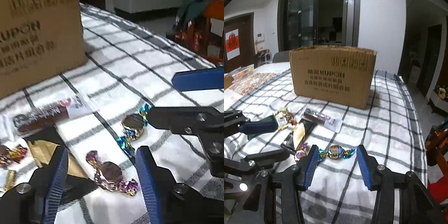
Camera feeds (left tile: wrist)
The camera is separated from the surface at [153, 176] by 9.1 centimeters.
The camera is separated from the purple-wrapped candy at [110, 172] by 16.4 centimeters.
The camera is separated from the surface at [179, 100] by 24.7 centimeters.
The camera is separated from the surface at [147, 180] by 9.4 centimeters.
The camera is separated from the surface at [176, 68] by 29.9 centimeters.
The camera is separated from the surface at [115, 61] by 31.9 centimeters.
